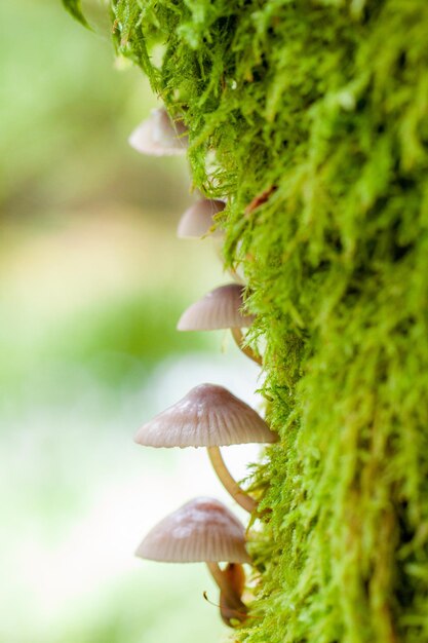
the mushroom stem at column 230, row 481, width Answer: Approx. 0.2 centimetres
